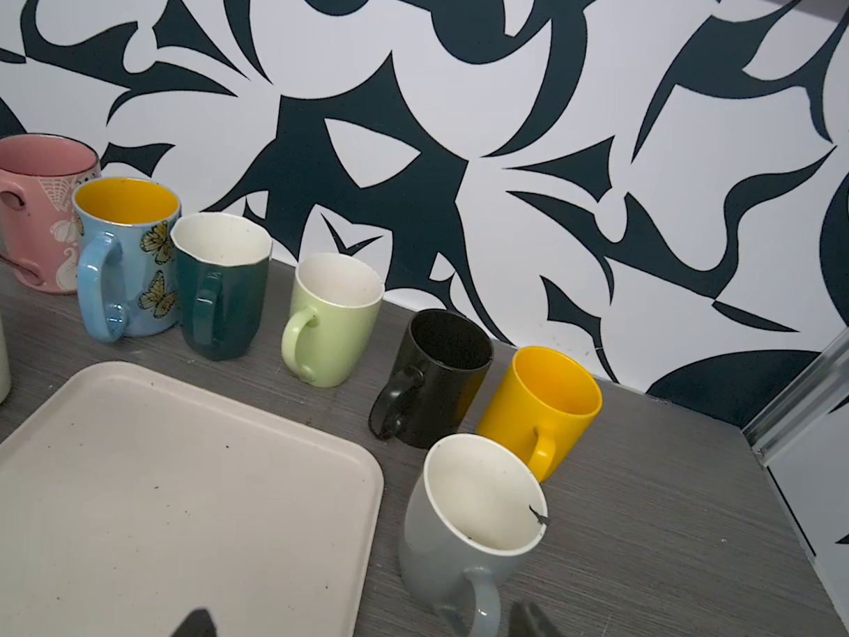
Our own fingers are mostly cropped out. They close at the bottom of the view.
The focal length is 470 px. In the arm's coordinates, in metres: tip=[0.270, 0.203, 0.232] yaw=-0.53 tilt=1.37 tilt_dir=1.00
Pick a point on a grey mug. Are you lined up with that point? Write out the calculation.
Grey mug: at (456, 534)
Where the gripper would land if lowered straight down: below the image
Error right in the image ≈ 0.077 m
Error up in the image ≈ 0.106 m
Image right, in the arm's axes = (cos(yaw), sin(yaw)) = (cos(-0.53), sin(-0.53)) = (0.863, -0.506)
Image up, in the arm's axes = (-sin(yaw), cos(yaw)) = (0.506, 0.863)
Move = error right × image right + error up × image up = 0.077 × (0.863, -0.506) + 0.106 × (0.506, 0.863) = (0.120, 0.053) m
New position = tip + move = (0.270, 0.203) + (0.120, 0.053) = (0.390, 0.256) m
Distance to move = √(0.120² + 0.053²) = 0.131 m
Lined up (within 0.02 m)? 0.131 ≥ 0.02, so no
